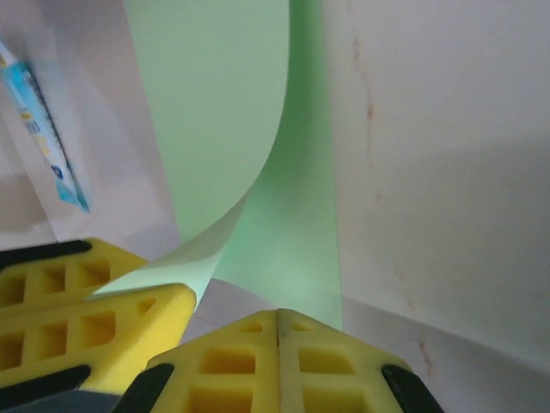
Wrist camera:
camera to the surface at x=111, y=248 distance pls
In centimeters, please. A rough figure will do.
12 centimeters
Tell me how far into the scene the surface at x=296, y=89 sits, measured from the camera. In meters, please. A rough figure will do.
0.10 meters
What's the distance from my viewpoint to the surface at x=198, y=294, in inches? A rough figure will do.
5 inches
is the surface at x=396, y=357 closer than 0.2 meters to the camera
Yes
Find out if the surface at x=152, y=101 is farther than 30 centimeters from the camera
No
